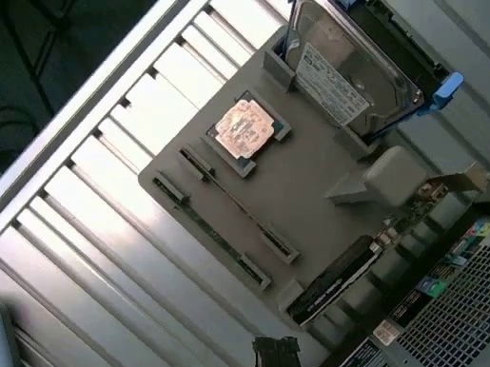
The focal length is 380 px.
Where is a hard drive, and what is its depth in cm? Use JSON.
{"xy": [344, 70], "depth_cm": 24.9}
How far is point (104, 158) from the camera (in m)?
0.36
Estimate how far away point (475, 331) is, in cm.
24.9
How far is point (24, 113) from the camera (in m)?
1.16
